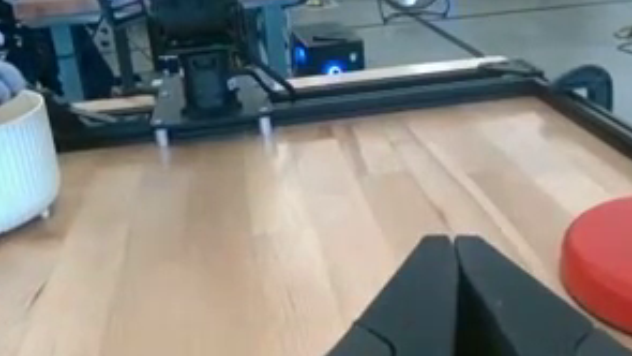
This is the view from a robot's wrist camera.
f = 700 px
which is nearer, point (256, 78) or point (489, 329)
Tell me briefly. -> Out of point (256, 78) and point (489, 329), closest to the camera is point (489, 329).
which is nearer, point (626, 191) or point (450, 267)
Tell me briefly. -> Out of point (626, 191) and point (450, 267), closest to the camera is point (450, 267).
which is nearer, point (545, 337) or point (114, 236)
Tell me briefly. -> Out of point (545, 337) and point (114, 236), closest to the camera is point (545, 337).
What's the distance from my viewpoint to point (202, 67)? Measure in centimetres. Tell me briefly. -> The camera sees point (202, 67) at a depth of 74.7 centimetres.
